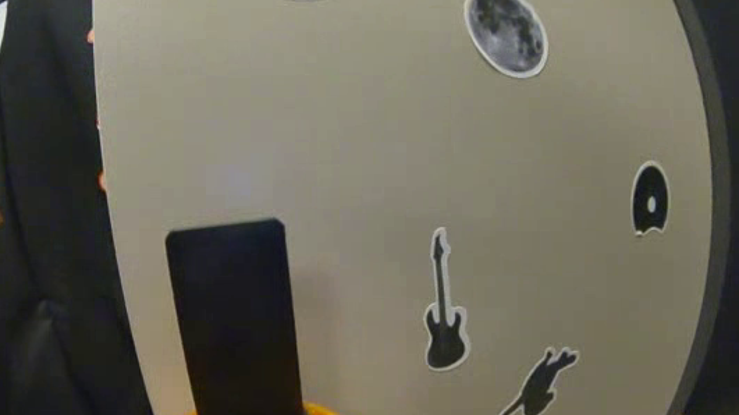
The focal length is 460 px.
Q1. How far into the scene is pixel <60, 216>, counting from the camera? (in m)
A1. ~0.709 metres

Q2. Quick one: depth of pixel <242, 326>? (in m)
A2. ~0.110 metres

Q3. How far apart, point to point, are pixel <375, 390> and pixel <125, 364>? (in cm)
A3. ~79.2 centimetres

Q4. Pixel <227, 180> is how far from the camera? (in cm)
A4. ~14.1 centimetres

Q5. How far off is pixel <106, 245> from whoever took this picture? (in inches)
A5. ~28.5 inches

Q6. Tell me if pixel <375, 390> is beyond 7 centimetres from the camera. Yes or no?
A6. yes

